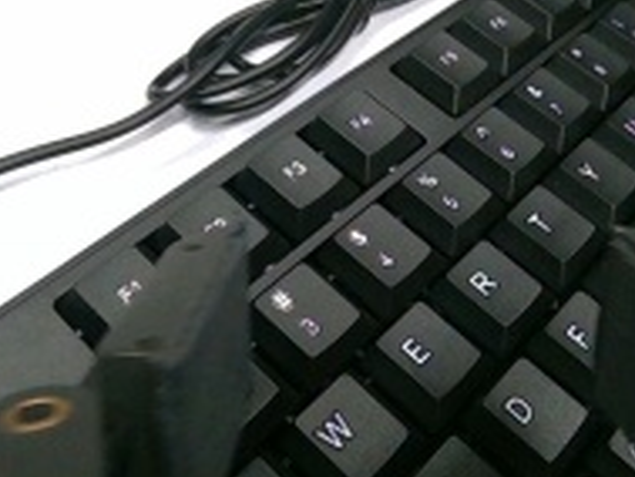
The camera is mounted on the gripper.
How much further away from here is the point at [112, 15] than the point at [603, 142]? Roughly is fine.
about 38 mm

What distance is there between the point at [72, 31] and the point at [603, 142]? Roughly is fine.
about 130 mm

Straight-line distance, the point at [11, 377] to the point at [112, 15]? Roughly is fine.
about 109 mm

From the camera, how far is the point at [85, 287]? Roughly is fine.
about 121 mm

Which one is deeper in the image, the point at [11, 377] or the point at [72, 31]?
the point at [72, 31]

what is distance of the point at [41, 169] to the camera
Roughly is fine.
about 161 mm

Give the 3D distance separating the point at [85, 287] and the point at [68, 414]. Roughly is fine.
about 58 mm

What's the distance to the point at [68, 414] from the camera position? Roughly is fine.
about 66 mm

